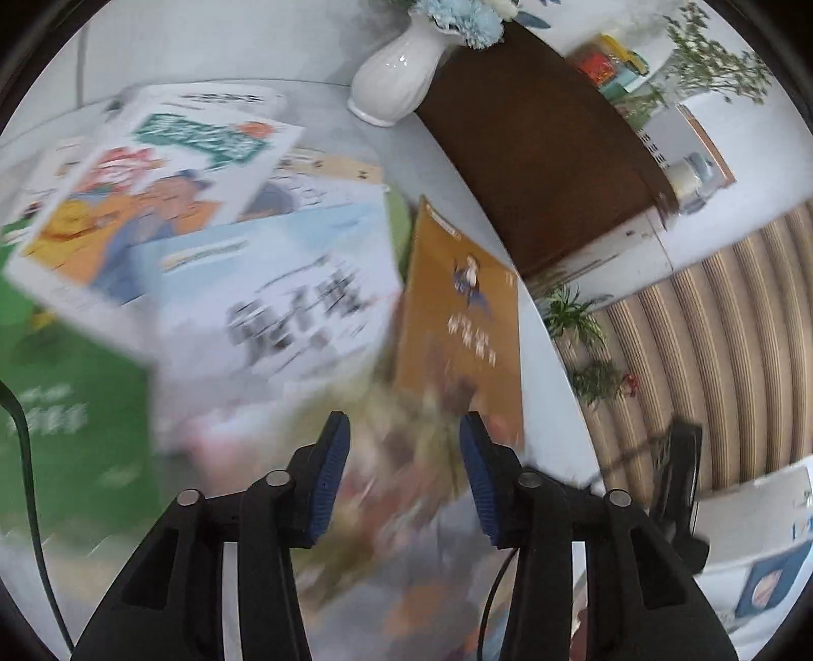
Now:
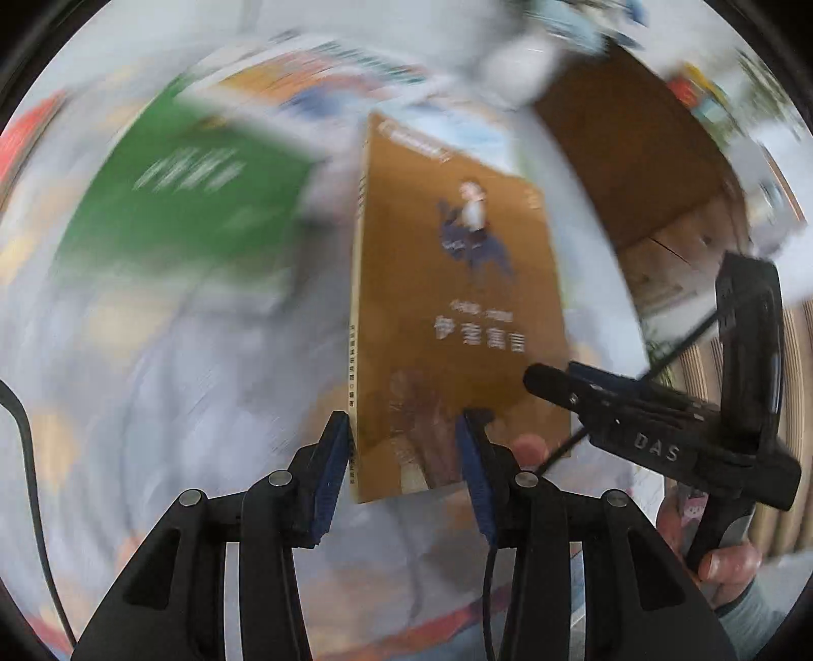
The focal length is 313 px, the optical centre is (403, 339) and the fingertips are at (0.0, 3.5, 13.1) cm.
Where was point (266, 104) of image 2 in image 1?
[76, 286]
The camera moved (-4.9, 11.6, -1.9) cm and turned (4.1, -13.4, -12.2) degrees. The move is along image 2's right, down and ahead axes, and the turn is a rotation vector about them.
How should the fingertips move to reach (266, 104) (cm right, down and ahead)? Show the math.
Same point in image 1: (76, 286)
Lens distortion: too large to triangulate
Estimated depth ≈ 16.8 cm
Right of the camera ≈ -10.3 cm
Down from the camera ≈ -17.6 cm
From the fingertips = (right, down, depth) - fingertips = (-10.3, -17.6, 16.8) - (0.0, 3.5, 13.1) = (-10.3, -21.1, 3.7) cm
Is that point where the fingertips would close? no
